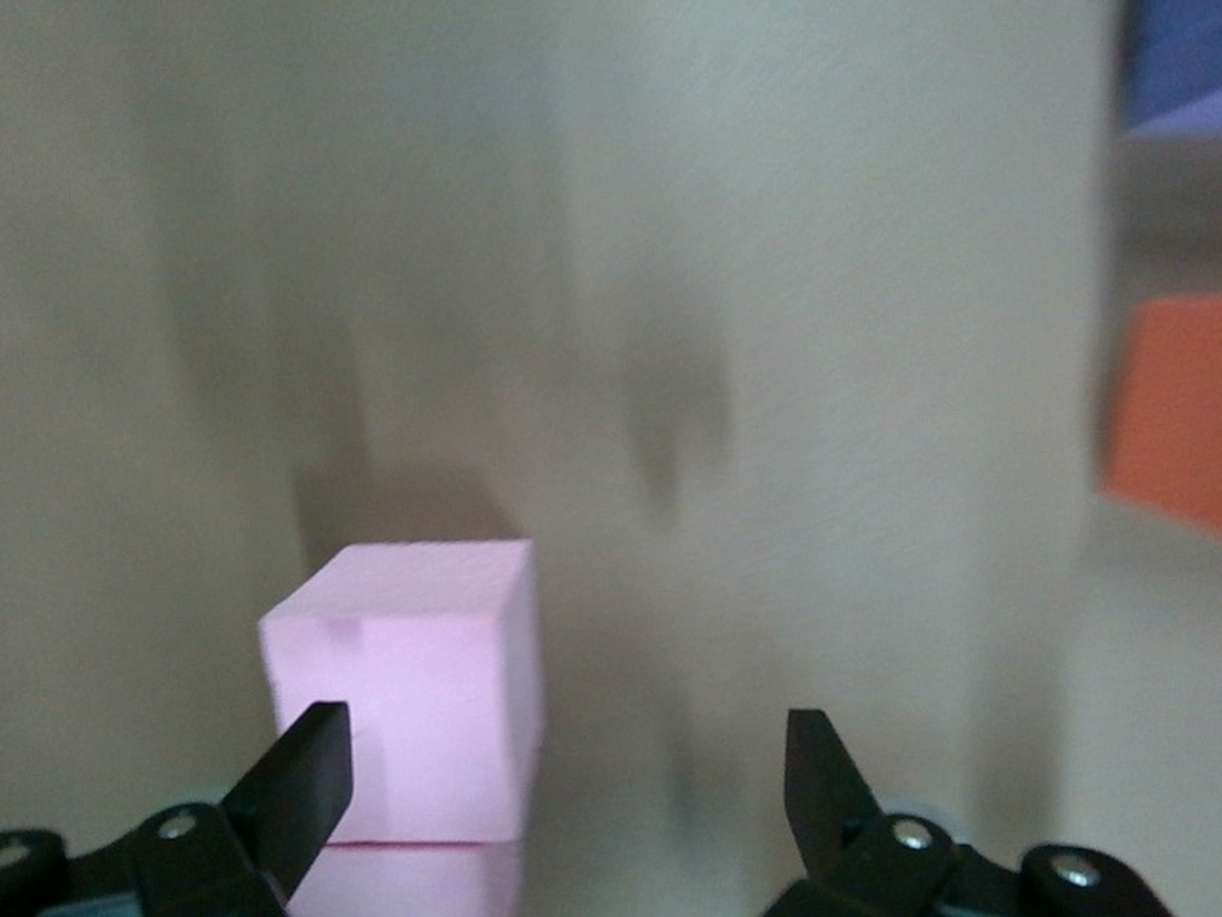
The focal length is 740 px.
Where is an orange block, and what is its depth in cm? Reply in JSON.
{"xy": [1165, 449], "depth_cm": 20.4}
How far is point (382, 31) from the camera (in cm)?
20.7
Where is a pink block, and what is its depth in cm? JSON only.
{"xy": [417, 635], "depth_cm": 17.7}
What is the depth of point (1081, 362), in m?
0.222
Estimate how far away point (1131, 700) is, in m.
0.243
